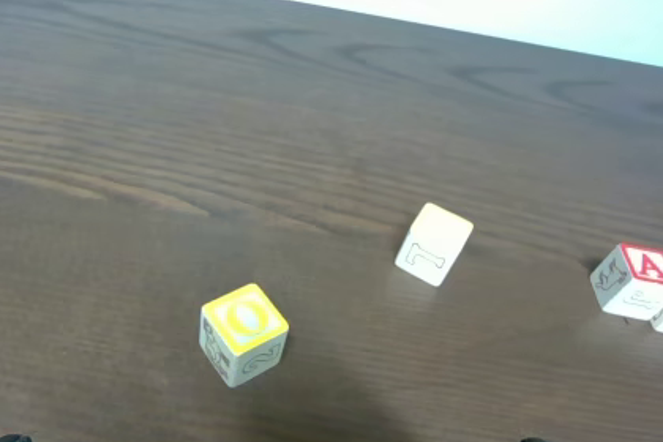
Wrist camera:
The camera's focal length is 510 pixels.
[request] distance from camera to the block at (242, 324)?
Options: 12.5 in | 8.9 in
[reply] 8.9 in
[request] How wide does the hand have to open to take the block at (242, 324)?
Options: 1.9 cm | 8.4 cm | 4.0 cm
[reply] 4.0 cm
